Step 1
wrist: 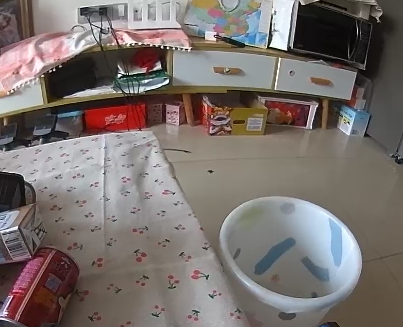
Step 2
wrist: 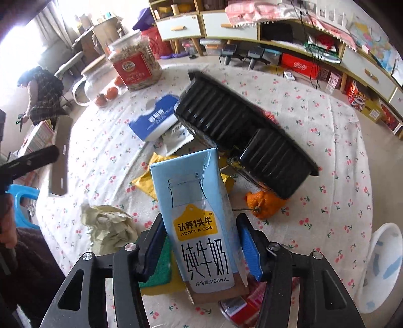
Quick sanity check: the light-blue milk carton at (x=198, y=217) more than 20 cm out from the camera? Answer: no
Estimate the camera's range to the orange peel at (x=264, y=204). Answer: 15.7 cm
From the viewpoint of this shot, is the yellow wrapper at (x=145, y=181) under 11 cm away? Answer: no
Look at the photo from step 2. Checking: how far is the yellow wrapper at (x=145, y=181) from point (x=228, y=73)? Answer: 29.0 cm
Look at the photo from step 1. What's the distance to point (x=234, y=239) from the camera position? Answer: 39.7 cm
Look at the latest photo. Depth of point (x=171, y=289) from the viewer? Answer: 11.6 cm
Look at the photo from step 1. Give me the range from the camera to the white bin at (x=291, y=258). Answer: 46.5 cm
